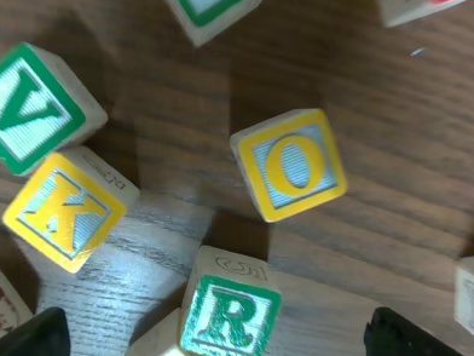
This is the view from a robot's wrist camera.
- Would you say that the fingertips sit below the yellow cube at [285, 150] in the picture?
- Yes.
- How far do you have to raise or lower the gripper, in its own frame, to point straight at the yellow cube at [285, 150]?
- Jog 0.029 m up.
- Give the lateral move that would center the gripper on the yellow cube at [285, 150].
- About 0.024 m right.
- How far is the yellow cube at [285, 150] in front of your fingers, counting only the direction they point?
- Estimated 0.048 m.
